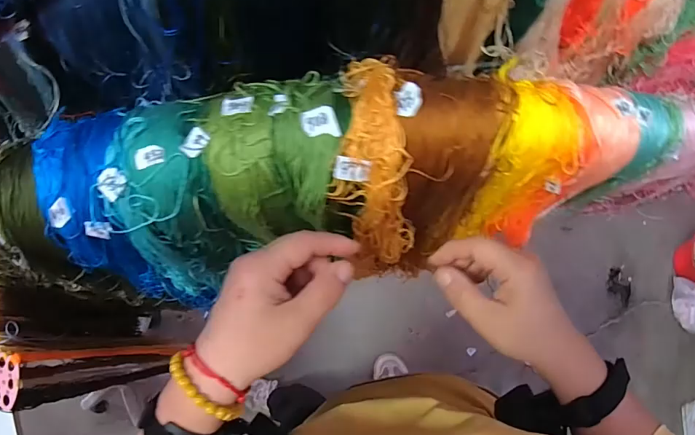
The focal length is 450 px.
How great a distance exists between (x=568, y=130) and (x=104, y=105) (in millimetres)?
440

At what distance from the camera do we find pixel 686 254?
49.25 inches

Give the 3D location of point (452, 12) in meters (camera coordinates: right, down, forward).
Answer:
(0.091, -0.190, 0.373)

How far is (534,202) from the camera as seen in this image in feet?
1.256

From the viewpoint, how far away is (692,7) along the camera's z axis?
0.346 meters

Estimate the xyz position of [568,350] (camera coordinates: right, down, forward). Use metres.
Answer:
(0.154, 0.090, 0.277)

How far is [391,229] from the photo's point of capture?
0.383 meters

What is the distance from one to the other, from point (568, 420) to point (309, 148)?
267 millimetres

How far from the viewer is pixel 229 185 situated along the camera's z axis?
1.002 feet

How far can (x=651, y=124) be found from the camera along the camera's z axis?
29.9 centimetres

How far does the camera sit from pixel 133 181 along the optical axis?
30.0cm

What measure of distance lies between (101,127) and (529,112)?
0.322 meters

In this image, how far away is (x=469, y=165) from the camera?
0.318 meters

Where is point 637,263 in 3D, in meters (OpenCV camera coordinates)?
(1.022, 0.141, 1.349)

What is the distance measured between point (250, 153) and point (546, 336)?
236 mm

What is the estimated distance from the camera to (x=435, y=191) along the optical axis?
1.165ft

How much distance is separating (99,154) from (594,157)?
37.6 centimetres

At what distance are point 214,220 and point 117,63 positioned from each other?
0.200 m
